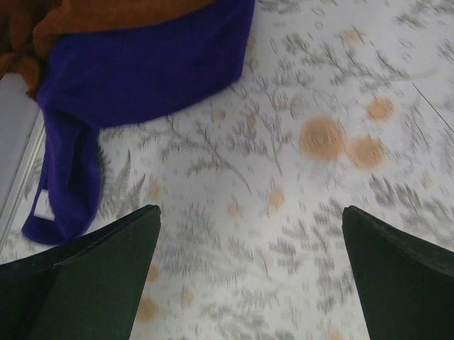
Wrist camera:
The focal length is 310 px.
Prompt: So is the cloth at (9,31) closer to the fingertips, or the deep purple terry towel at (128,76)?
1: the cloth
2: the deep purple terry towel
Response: 2

